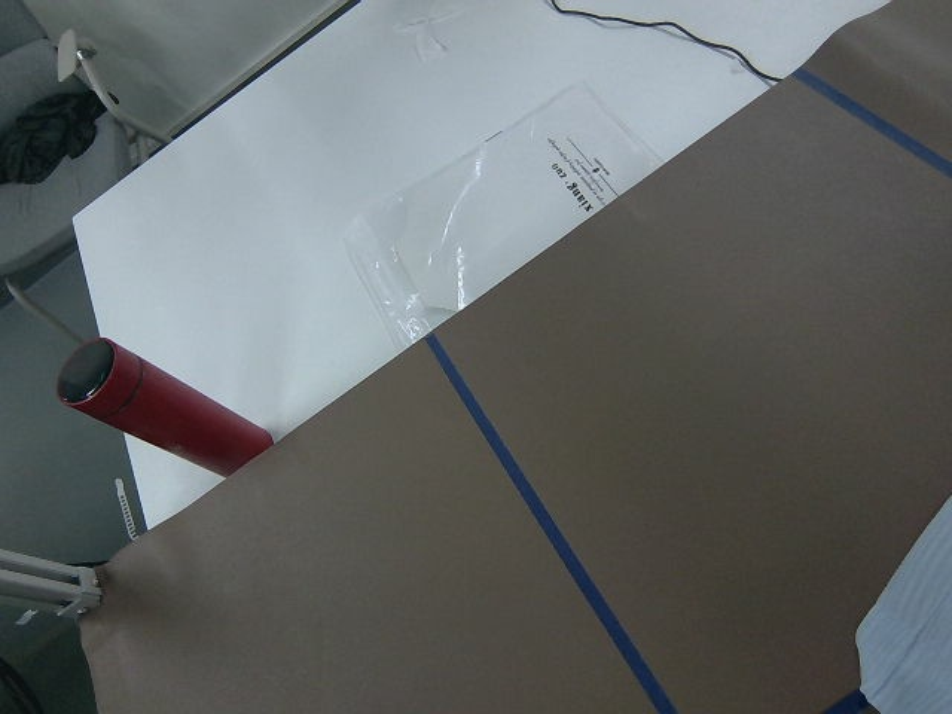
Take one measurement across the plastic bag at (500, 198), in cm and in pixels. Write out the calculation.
Physical size ≈ 34.5 cm
Opposite edges: (369, 292), (612, 119)
Size in the image = sqrt((612 - 369)^2 + (292 - 119)^2) = 298 px
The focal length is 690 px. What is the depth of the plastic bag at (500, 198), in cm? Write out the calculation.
Depth = focal length * physical size / size in the image = 690 * 34.5 / 298 = 79.9 cm
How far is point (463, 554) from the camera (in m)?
0.522
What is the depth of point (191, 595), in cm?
59.0
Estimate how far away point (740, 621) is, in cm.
44.0
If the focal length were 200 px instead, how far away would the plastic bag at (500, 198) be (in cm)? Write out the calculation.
Depth = focal length * physical size / size in the image = 200 * 34.5 / 298 = 23.2 cm
